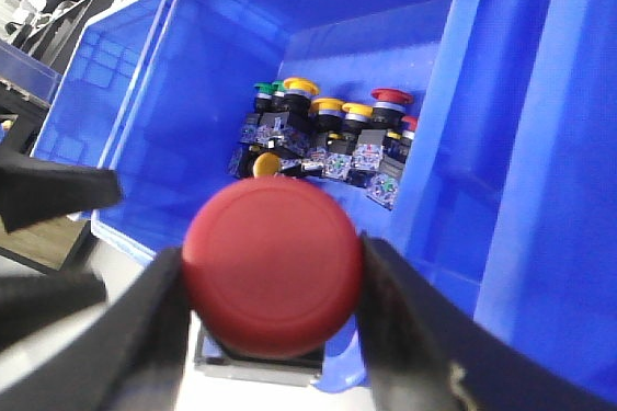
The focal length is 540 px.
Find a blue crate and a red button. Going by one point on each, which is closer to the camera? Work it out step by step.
Blue crate: at (116, 44), depth ≈ 101.5 cm
Red button: at (272, 249), depth ≈ 11.2 cm
Comparison: 11.2 < 101.5
Closer to the camera: red button
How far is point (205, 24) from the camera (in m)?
0.64
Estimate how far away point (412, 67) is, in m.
0.51
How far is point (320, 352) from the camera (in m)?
0.12
